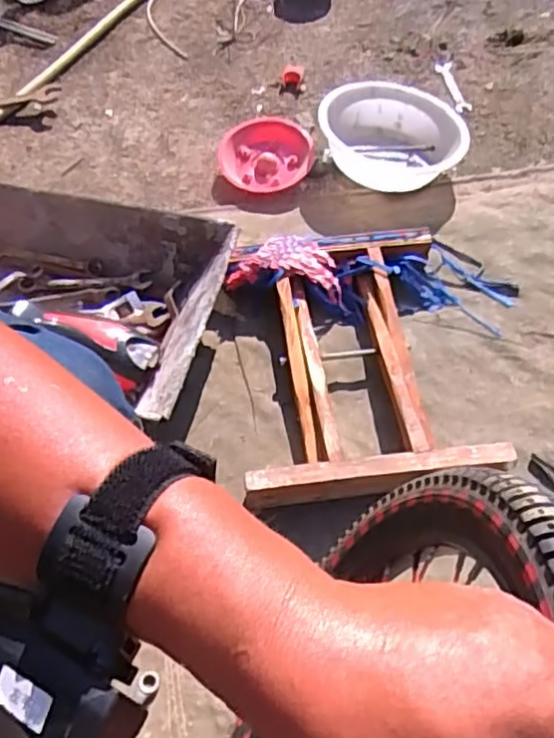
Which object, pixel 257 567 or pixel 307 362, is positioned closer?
pixel 257 567

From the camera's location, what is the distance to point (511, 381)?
34.75 inches

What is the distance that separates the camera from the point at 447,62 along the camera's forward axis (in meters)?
1.265

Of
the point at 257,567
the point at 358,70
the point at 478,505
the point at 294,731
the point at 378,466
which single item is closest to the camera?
the point at 294,731

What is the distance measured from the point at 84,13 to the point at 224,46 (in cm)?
38.5

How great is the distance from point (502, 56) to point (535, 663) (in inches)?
52.66

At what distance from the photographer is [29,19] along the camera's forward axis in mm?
1444

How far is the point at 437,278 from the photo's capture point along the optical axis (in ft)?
3.199

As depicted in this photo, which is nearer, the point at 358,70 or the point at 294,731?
the point at 294,731

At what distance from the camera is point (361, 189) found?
1.114m

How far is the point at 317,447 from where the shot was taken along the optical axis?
0.796m

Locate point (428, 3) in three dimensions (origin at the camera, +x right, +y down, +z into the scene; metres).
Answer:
(0.321, -0.775, 1.348)

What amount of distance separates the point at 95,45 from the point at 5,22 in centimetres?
26.3

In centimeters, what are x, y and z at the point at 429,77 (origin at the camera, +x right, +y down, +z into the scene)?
(29.4, -56.4, 123.5)

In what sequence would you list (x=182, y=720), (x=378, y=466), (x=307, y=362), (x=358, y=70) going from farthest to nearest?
(x=358, y=70), (x=307, y=362), (x=378, y=466), (x=182, y=720)

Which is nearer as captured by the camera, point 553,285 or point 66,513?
point 66,513

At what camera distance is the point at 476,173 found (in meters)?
1.109

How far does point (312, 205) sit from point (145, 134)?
1.223ft

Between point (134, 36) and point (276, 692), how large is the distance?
1.486 m

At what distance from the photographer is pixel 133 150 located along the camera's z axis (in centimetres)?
120.0

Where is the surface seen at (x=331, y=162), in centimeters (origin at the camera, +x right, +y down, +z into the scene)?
(9.4, -36.2, 112.4)

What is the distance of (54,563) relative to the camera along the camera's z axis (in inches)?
8.96

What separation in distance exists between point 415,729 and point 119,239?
2.812 ft
